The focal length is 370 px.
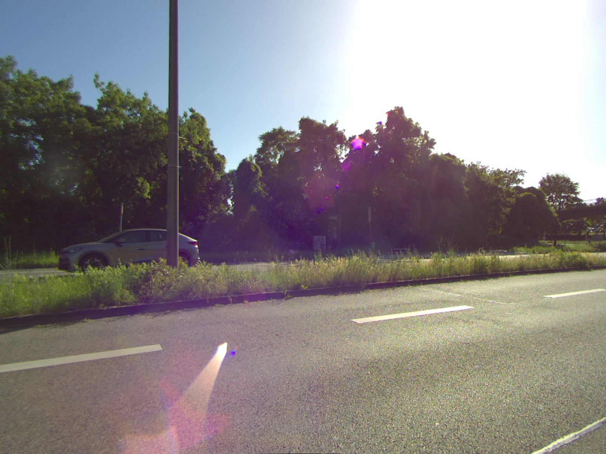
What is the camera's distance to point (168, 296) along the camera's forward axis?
702 cm

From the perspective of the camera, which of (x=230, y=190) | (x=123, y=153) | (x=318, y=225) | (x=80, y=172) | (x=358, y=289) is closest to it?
(x=358, y=289)

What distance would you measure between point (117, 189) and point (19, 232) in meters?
6.04

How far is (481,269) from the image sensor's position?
13.0m

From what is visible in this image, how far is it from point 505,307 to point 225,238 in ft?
80.3

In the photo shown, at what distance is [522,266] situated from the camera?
14417 millimetres

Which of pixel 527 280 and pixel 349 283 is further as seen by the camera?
pixel 527 280

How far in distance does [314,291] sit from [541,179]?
65.8m

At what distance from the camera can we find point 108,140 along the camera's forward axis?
25.4 metres

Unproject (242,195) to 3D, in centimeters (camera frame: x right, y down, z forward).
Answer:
(-511, -259, 3137)

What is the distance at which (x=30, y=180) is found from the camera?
20384 millimetres

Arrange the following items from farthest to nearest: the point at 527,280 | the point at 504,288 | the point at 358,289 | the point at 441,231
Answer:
1. the point at 441,231
2. the point at 527,280
3. the point at 504,288
4. the point at 358,289

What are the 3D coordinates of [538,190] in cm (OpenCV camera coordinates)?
(3165, -470, 5004)

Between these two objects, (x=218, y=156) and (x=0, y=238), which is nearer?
(x=0, y=238)

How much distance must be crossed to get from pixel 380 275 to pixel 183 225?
800 inches

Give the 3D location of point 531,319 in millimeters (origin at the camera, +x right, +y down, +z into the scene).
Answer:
(4033, 1573, 6539)

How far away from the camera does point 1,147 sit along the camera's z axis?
18886 millimetres

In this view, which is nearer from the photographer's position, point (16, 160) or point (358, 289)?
point (358, 289)

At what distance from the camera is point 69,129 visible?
2039cm

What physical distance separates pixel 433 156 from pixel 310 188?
1476 cm

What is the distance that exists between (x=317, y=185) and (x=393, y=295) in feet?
78.7

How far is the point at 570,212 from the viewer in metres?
53.7

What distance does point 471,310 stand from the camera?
715cm
